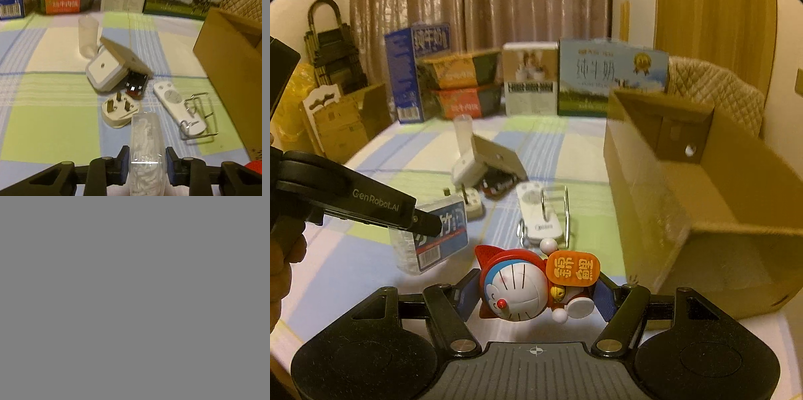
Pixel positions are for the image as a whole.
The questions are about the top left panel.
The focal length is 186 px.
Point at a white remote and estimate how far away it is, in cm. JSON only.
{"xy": [179, 107], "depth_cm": 30.1}
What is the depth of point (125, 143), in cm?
25.5
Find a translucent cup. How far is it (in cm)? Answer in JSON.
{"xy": [88, 35], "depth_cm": 31.5}
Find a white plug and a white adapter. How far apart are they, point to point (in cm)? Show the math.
White plug: pixel (119, 110), depth ~ 26.6 cm
White adapter: pixel (105, 71), depth ~ 29.1 cm
Gap in the image plane ~ 6.9 cm
Depth gap = 29.1 - 26.6 = 2.5 cm
Straight-line distance = sqrt(gap in the image plane**2 + depth gap**2) = sqrt(6.9**2 + 2.5**2) = 7.3 cm
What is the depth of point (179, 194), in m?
0.214
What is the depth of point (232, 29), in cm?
29.4
